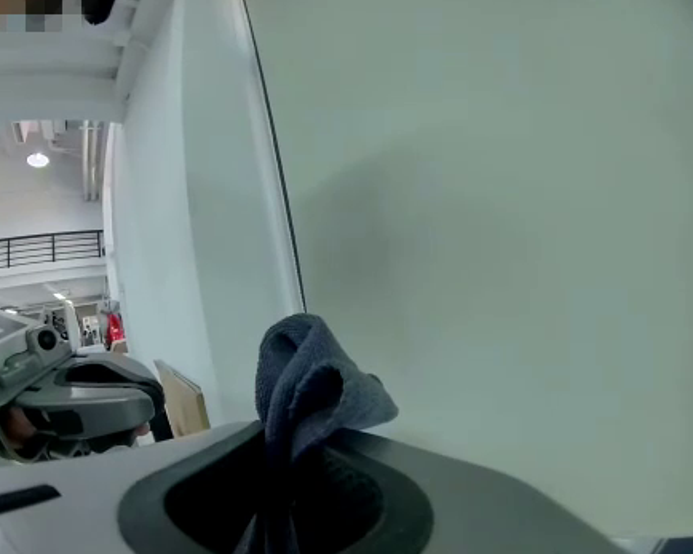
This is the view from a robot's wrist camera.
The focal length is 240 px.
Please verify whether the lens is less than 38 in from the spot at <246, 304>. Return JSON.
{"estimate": true}
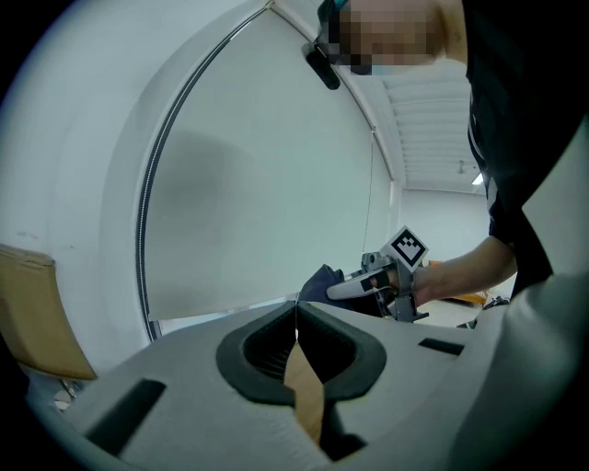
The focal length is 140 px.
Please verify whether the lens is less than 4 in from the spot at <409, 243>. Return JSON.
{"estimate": false}
